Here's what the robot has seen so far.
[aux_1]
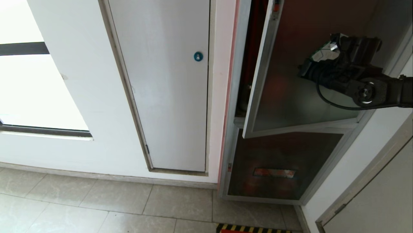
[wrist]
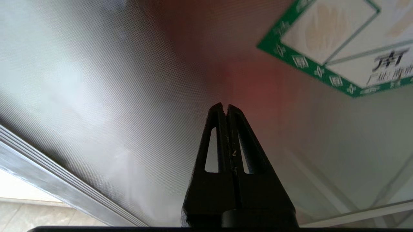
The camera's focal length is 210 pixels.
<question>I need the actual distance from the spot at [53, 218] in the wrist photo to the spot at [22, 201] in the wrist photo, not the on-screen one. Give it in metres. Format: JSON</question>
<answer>{"answer_m": 0.43}</answer>
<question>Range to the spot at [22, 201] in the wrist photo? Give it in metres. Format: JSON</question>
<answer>{"answer_m": 1.74}</answer>
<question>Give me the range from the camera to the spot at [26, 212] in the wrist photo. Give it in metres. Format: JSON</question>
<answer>{"answer_m": 1.67}</answer>
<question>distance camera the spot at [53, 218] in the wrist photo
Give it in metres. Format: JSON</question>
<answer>{"answer_m": 1.56}</answer>
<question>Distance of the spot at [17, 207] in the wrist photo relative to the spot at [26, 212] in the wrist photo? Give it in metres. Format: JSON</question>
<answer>{"answer_m": 0.12}</answer>
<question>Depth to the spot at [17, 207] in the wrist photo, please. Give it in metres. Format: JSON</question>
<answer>{"answer_m": 1.72}</answer>
